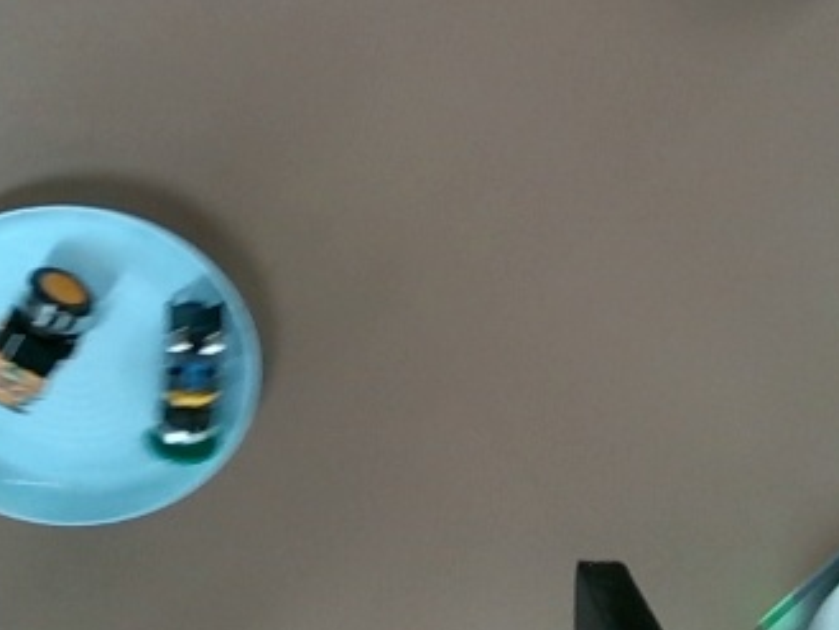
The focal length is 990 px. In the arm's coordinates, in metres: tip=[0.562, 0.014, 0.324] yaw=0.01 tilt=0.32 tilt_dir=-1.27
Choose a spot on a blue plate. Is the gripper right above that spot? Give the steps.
Blue plate: pixel (70, 460)
Spot straight below the gripper: (259, 73)
Gap right in the image ≈ -0.114 m
Gap up in the image ≈ -0.209 m
Image right, in the arm's axes = (cos(yaw), sin(yaw)) = (cos(0.01), sin(0.01)) = (1.000, 0.010)
Image up, in the arm's axes = (-sin(yaw), cos(yaw)) = (-0.010, 1.000)
Move = gap right * image right + gap up * image up = -0.114 * (1.000, 0.010) + (-0.209) * (-0.010, 1.000) = (-0.112, -0.210) m
Target = tip + move = (0.562, 0.014) + (-0.112, -0.210) = (0.450, -0.196) m
Length of the move = sqrt((-0.112)^2 + (-0.210)^2) = 0.238 m
Lined up (within 0.02 m)? 0.238 >= 0.02, so no
